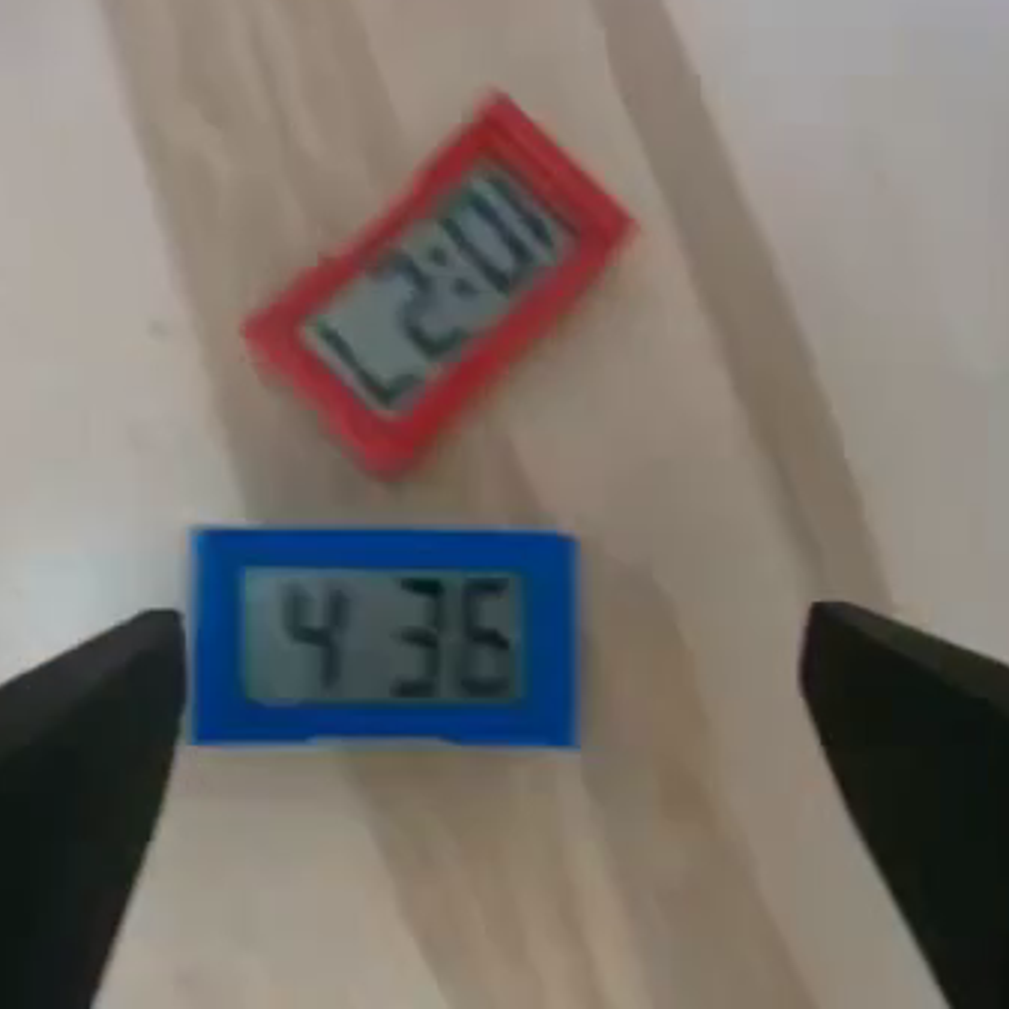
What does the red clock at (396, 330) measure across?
about 0.034 m
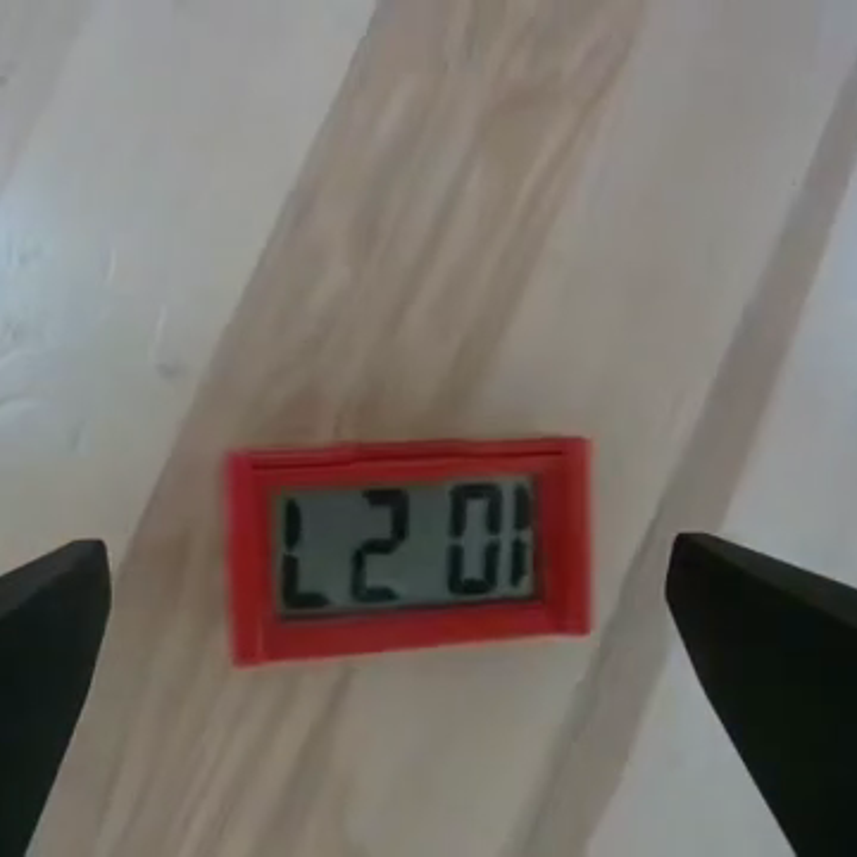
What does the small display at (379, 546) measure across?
about 0.021 m
